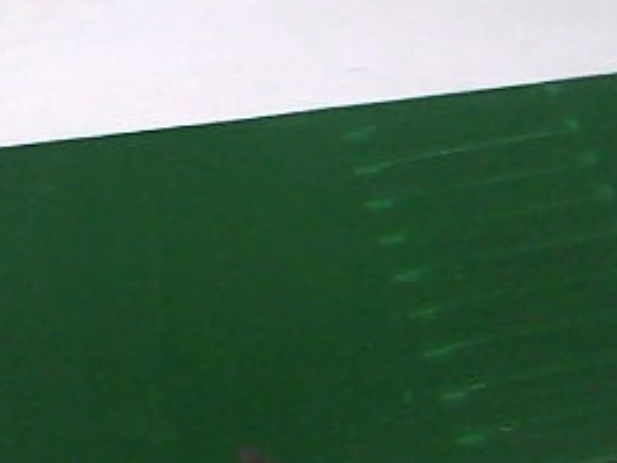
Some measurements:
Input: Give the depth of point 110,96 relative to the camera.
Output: It's roughly 19.1 in from the lens.
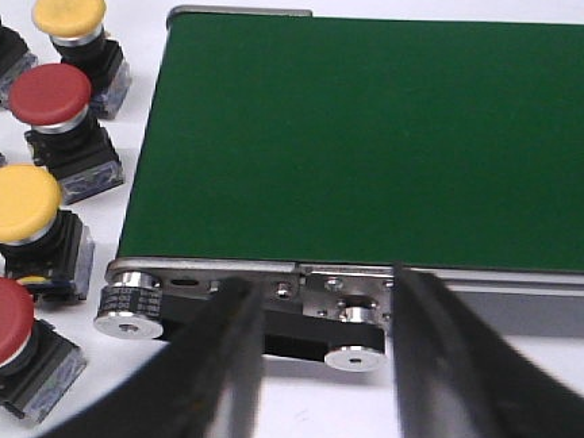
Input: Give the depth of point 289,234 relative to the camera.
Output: It's roughly 11.4 in from the lens.
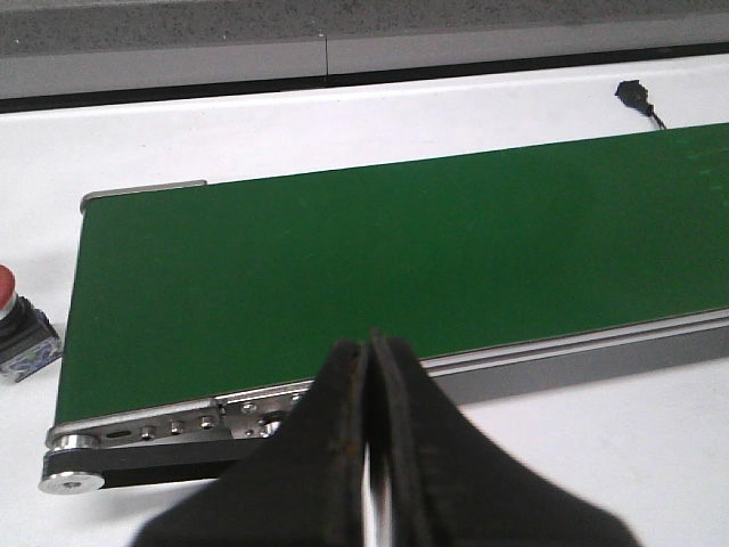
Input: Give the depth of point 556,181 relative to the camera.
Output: It's roughly 14.9 in from the lens.
